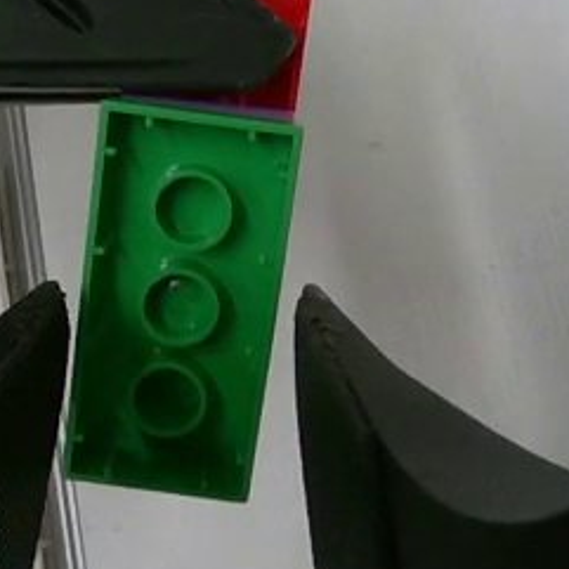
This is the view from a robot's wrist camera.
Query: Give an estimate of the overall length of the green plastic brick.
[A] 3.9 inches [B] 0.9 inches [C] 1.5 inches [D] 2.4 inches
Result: D
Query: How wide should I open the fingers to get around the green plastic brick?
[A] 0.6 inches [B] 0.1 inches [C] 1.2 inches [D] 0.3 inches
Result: C
